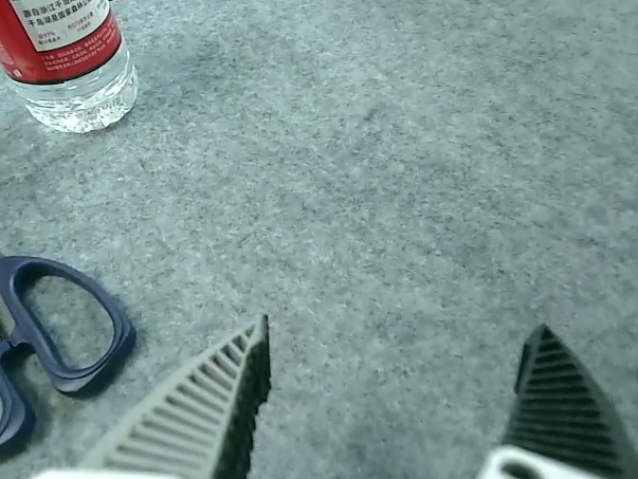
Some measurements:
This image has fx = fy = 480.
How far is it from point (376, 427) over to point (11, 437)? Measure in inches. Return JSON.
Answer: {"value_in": 4.2}
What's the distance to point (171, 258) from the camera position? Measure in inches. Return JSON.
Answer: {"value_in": 6.9}
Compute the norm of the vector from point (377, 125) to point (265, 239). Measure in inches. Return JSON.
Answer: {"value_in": 2.9}
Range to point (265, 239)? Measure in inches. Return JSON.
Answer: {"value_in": 7.1}
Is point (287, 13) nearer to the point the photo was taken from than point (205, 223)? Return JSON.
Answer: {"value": false}
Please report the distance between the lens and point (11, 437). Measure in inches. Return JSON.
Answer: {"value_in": 5.3}
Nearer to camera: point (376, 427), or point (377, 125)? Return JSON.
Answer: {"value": "point (376, 427)"}
